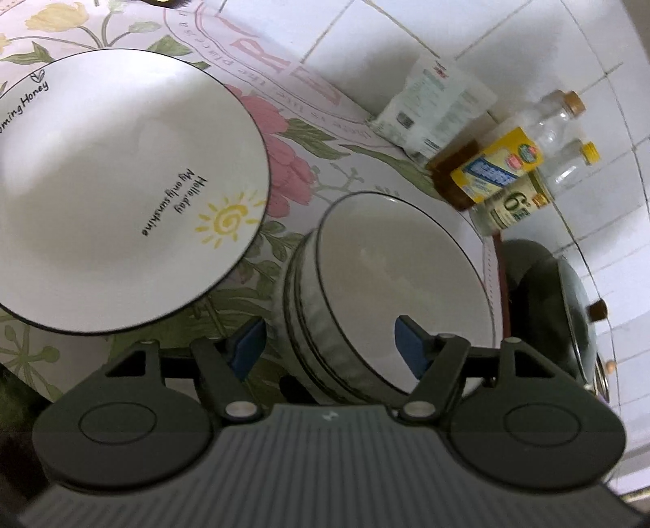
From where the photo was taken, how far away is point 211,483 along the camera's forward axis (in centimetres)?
3.7

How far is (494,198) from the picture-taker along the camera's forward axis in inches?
16.97

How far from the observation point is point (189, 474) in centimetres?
3.8

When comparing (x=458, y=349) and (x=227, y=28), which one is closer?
(x=458, y=349)

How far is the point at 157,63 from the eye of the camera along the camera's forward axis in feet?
0.56

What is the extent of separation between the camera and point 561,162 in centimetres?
35.1

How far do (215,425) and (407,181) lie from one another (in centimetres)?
37.4

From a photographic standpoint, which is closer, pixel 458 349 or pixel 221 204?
pixel 458 349

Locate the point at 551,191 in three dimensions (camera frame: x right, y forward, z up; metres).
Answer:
(0.341, 0.365, 0.092)

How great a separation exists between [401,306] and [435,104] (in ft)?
0.95

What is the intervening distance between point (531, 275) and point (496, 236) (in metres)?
0.10

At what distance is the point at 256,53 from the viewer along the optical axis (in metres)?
0.32

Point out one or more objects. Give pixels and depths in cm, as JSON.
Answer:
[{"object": "wide plate", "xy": [122, 183], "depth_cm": 14.9}, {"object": "dark pot", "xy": [569, 301], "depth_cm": 36.0}]

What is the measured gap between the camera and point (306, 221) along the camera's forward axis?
25.3cm

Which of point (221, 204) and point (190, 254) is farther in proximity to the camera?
point (221, 204)

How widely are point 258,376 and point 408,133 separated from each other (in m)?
0.34

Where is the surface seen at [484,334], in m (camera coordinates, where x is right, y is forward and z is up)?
(0.093, 0.160, -0.050)

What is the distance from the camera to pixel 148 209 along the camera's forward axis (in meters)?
0.15
